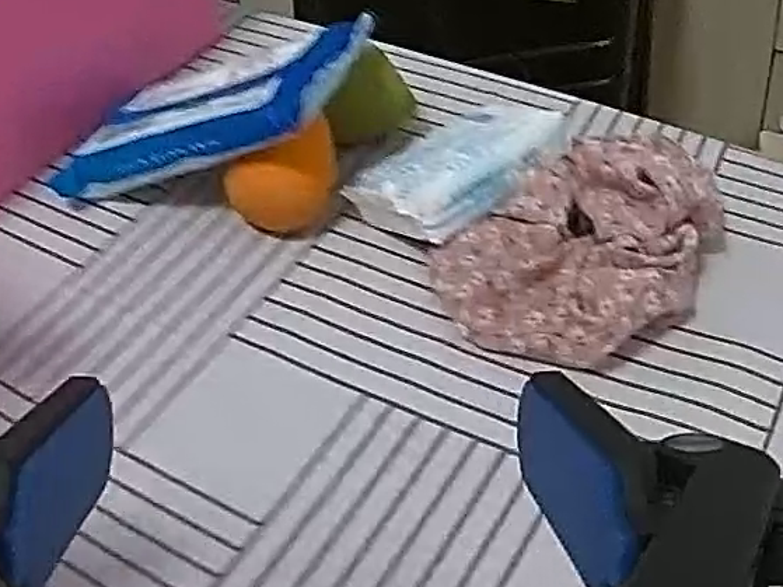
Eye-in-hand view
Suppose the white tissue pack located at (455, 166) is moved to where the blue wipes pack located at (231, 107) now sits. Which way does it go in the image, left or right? left
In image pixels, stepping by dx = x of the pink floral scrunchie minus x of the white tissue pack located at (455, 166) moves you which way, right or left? right
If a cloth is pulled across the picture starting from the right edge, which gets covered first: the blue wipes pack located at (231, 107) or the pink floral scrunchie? the pink floral scrunchie
